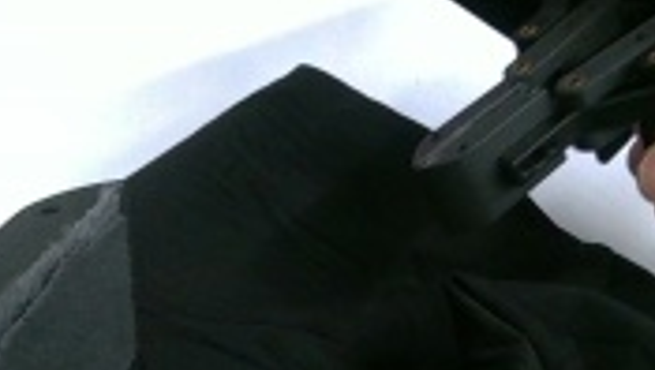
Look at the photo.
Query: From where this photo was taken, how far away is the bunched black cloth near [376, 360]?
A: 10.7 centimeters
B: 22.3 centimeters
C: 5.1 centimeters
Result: B: 22.3 centimeters
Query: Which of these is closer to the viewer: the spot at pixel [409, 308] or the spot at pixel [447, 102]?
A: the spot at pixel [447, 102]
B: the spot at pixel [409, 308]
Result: B: the spot at pixel [409, 308]
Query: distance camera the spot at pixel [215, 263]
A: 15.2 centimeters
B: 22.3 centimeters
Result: B: 22.3 centimeters
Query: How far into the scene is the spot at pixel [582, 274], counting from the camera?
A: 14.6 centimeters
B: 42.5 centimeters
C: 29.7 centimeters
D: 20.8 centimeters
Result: C: 29.7 centimeters
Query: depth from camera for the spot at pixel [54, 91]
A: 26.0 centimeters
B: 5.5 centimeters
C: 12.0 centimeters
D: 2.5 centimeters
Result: A: 26.0 centimeters
